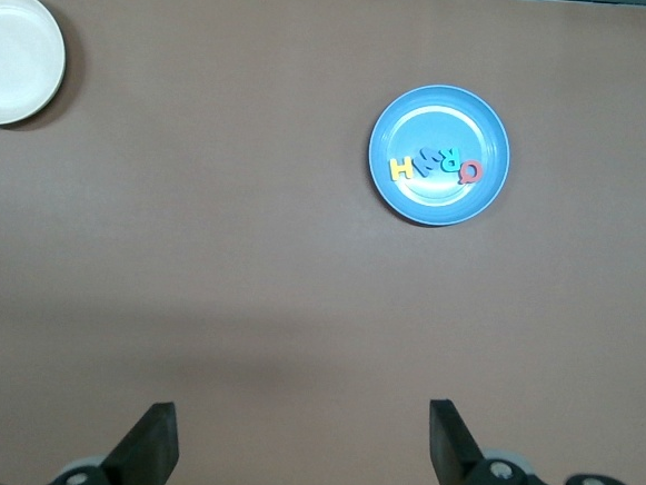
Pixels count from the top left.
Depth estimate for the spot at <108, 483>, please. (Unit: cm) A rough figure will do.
Roughly 10 centimetres from the viewpoint.

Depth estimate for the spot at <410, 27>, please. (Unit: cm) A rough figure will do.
Roughly 63 centimetres from the viewpoint.

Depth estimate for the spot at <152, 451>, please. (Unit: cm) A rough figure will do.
Roughly 13 centimetres from the viewpoint.

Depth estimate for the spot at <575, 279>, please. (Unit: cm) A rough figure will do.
Roughly 61 centimetres from the viewpoint.

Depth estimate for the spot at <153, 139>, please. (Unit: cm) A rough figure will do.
Roughly 63 centimetres from the viewpoint.

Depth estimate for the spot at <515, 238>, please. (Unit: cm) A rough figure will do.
Roughly 62 centimetres from the viewpoint.

